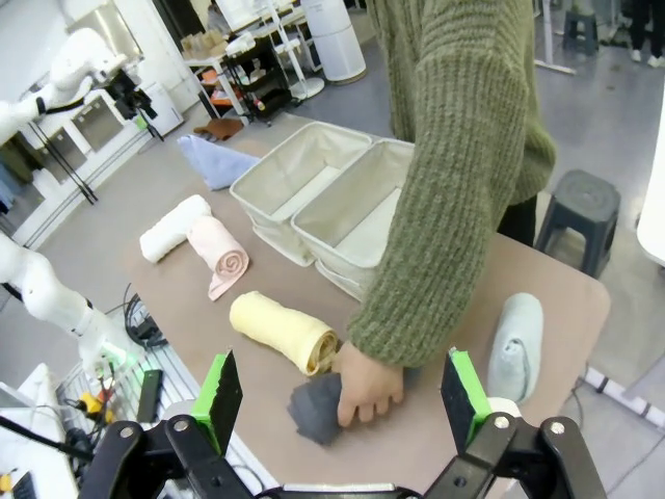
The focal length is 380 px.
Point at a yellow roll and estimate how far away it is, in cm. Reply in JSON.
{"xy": [308, 342], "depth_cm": 57.3}
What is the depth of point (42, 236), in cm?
337.5
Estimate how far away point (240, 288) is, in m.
0.810
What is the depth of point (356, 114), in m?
2.842
